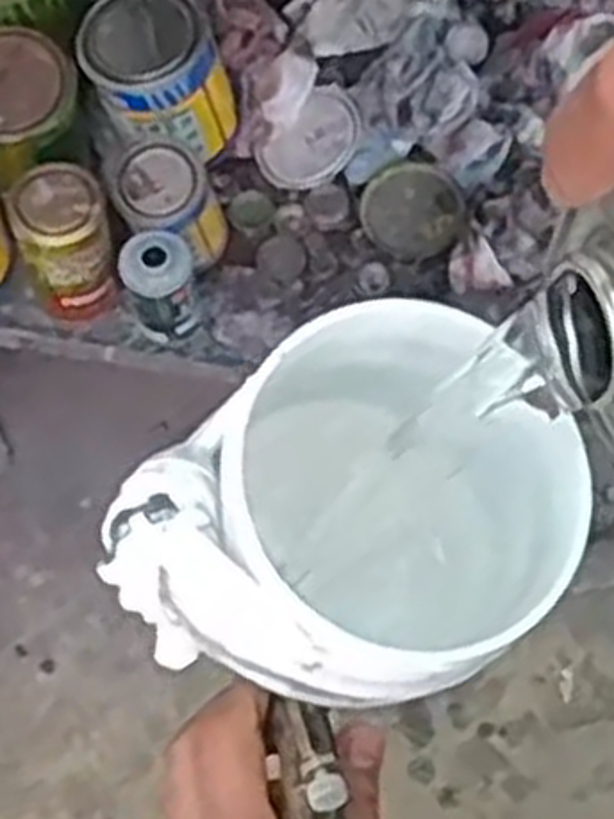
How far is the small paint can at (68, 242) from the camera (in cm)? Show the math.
Opposite edges: (41, 164), (92, 318)
Physical size: about 12.8 cm
Size in pixels = sqrt((92 - 41)^2 + (318 - 164)^2) = 162 px
Focal length: about 1330 px
Distance from the camera = focal length * physical size / size in pixels = 1330 * 12.8 / 162 = 105.1 cm
